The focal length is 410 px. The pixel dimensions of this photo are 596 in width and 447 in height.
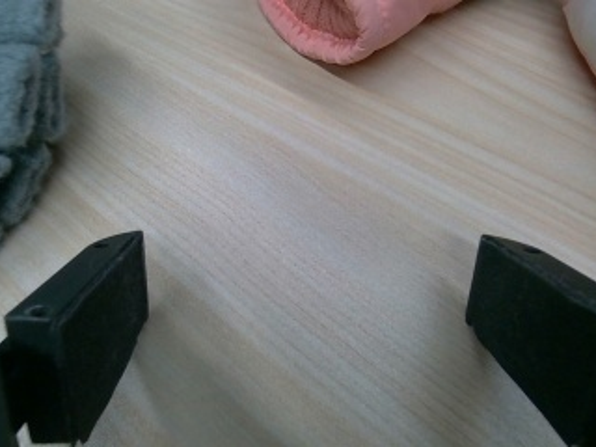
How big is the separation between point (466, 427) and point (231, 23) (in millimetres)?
152

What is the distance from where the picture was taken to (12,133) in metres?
0.10

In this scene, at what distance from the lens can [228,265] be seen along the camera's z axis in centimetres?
10.8

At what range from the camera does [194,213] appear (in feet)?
0.38

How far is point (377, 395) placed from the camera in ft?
0.31

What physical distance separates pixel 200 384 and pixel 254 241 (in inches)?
1.54

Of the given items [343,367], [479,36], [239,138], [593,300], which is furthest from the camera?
[479,36]

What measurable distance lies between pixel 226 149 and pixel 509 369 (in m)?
0.09

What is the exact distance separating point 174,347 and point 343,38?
11.1 centimetres

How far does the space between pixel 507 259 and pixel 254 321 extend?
58 millimetres

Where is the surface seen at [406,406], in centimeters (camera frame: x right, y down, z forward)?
(2.5, 4.2, 9.4)

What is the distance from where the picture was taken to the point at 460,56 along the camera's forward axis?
152 mm

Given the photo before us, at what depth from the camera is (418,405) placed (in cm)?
9.4

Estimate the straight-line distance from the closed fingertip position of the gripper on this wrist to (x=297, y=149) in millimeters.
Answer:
33

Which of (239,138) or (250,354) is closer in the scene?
(250,354)

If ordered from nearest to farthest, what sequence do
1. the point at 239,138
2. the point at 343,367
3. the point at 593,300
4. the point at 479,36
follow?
1. the point at 593,300
2. the point at 343,367
3. the point at 239,138
4. the point at 479,36

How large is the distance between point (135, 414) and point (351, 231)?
2.79 inches

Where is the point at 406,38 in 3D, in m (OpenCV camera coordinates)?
(0.041, -0.070, 0.156)

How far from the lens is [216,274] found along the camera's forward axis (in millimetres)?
106

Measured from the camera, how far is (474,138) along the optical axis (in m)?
0.13

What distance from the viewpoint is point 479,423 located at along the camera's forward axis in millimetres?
94

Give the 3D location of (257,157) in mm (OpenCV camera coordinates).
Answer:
(-13, -20, 125)

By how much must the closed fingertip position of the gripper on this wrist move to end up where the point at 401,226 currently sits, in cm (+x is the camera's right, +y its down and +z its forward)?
(2.9, -0.6, 0.4)

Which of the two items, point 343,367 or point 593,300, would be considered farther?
point 343,367

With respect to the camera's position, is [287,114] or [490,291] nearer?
[490,291]

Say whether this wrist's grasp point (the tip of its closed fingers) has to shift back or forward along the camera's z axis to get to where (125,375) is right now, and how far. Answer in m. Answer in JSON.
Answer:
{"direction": "back", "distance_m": 0.020}

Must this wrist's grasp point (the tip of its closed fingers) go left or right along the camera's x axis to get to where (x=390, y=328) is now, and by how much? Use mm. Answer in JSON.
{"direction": "right", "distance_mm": 22}
